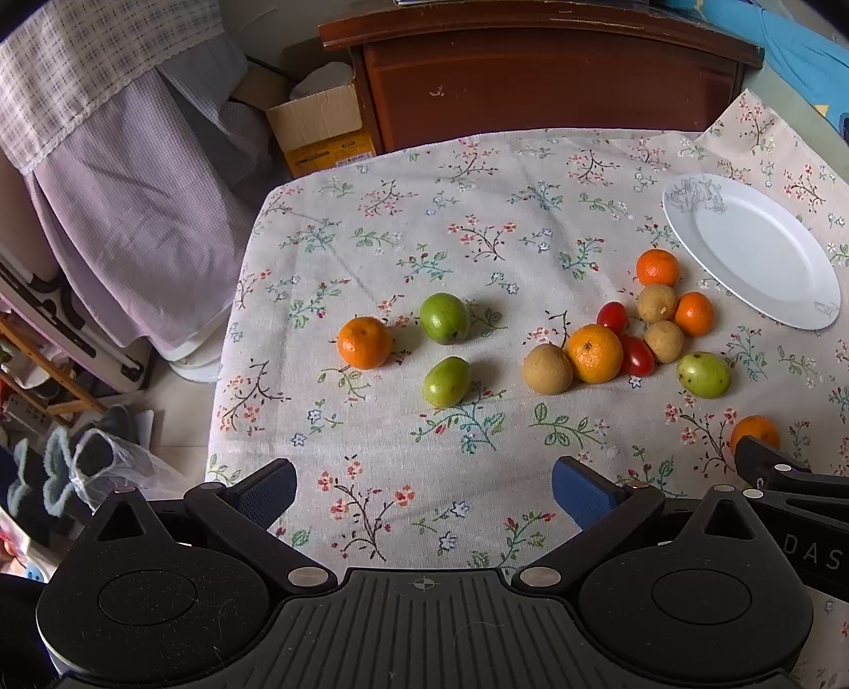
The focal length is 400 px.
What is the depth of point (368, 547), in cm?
19.0
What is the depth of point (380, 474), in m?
0.212
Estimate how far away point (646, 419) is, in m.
0.205
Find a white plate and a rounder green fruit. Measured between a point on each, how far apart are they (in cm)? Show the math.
White plate: pixel (759, 266), depth ≈ 24.8 cm
Rounder green fruit: pixel (446, 383), depth ≈ 21.6 cm
Offset in the image plane ≈ 29.8 cm
Depth offset = 24.8 − 21.6 = 3.2 cm
Total distance = √(offset in the image plane² + depth offset²) = √(29.8² + 3.2²) = 30.0 cm
